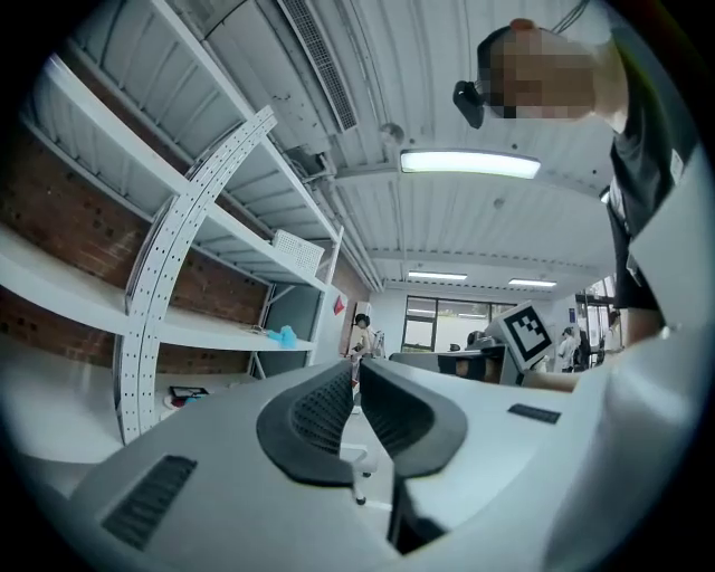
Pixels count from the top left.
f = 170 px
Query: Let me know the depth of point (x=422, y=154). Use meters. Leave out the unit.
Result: 1.069
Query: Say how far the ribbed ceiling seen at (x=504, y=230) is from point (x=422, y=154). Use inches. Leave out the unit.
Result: 82.3
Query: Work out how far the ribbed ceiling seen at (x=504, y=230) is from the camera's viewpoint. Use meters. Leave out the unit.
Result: 2.070
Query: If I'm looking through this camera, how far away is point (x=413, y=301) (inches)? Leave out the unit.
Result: 199.9
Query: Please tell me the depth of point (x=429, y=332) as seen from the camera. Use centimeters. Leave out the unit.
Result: 466.3
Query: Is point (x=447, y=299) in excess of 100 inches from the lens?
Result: Yes
